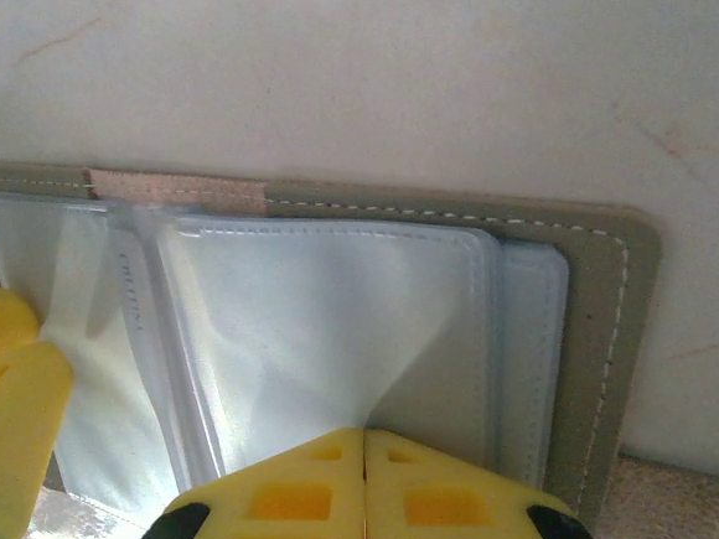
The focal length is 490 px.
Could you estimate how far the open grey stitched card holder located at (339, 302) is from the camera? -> Roughly 8.4 centimetres from the viewpoint.
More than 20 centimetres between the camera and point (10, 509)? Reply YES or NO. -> NO.
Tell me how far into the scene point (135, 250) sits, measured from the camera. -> Approximately 9.9 centimetres.
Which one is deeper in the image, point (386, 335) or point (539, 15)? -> Farther: point (386, 335)
